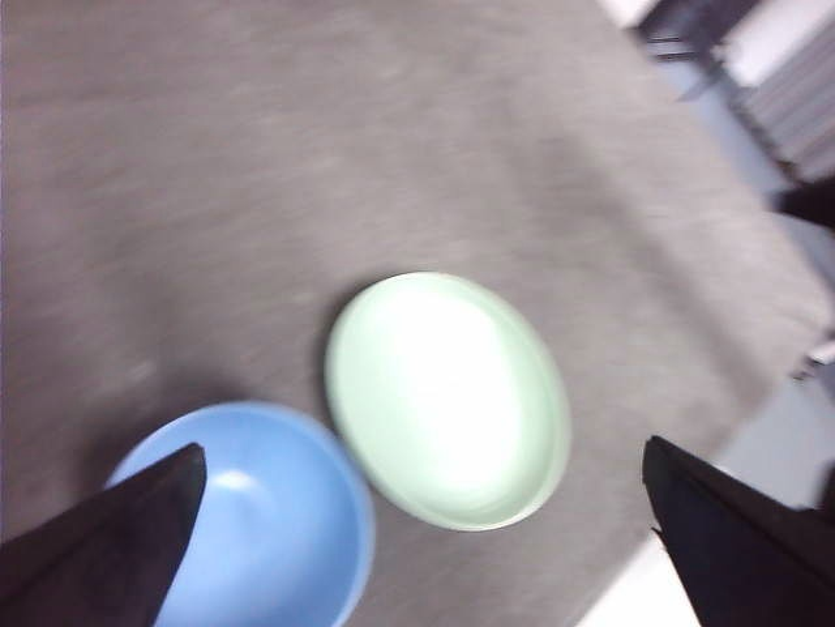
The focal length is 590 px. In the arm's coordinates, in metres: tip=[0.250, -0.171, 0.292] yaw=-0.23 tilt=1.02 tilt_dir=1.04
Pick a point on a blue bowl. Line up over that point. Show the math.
Blue bowl: pixel (279, 551)
Going straight down, the gripper lands at: (216, 617)
Gap right in the picture: about 0.030 m
Gap up in the picture: about 0.036 m
Picture right, in the arm's axes = (cos(yaw), sin(yaw)) = (cos(-0.23), sin(-0.23)) = (0.974, -0.228)
Picture up, in the arm's axes = (-sin(yaw), cos(yaw)) = (0.228, 0.974)
Move = gap right * picture right + gap up * picture up = 0.030 * (0.974, -0.228) + 0.036 * (0.228, 0.974) = (0.037, 0.028) m
Target = tip + move = (0.250, -0.171) + (0.037, 0.028) = (0.287, -0.143) m
Length of the move = sqrt(0.037^2 + 0.028^2) = 0.046 m
Already lined up (within 0.02 m)? 0.046 >= 0.02, so no
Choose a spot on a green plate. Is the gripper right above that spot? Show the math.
Green plate: pixel (448, 397)
Going straight down, the gripper lands at: (216, 617)
Gap right in the picture: about 0.143 m
Gap up in the picture: about 0.158 m
Picture right, in the arm's axes = (cos(yaw), sin(yaw)) = (cos(-0.23), sin(-0.23)) = (0.974, -0.228)
Picture up, in the arm's axes = (-sin(yaw), cos(yaw)) = (0.228, 0.974)
Move = gap right * picture right + gap up * picture up = 0.143 * (0.974, -0.228) + 0.158 * (0.228, 0.974) = (0.175, 0.121) m
Target = tip + move = (0.250, -0.171) + (0.175, 0.121) = (0.425, -0.050) m
Length of the move = sqrt(0.175^2 + 0.121^2) = 0.213 m
Lined up (within 0.02 m)? 0.213 >= 0.02, so no
